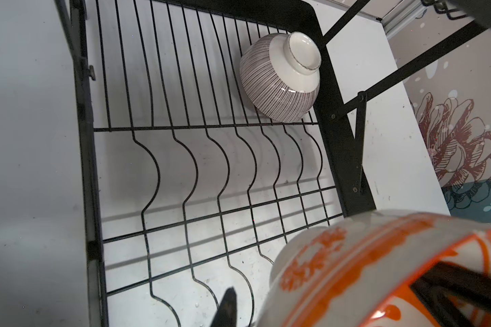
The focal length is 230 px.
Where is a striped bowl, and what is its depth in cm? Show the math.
Position in the image: (278, 87)
Endpoints: (240, 77), (319, 77)
Apparent span = 319 - 240 = 79 px
Real span ~ 9.8 cm
Distance from the camera = focal length * real span / apparent span = 230 * 9.8 / 79 = 28.5 cm
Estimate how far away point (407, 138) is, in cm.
49.0
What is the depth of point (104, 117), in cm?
22.5
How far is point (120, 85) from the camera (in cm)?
23.5
